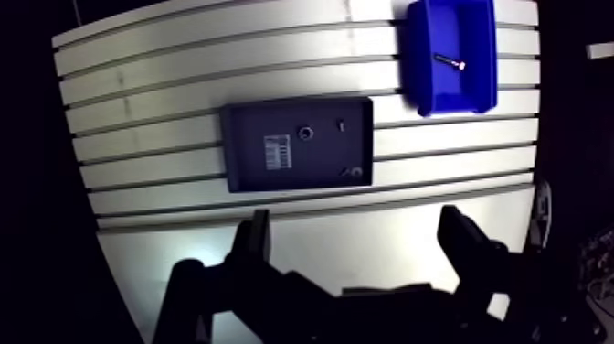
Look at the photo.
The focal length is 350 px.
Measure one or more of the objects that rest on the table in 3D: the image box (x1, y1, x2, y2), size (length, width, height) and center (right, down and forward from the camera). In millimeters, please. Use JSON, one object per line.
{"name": "blue plastic bin", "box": [220, 97, 374, 193], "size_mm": [209, 134, 28], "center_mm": [-11, -36, 497]}

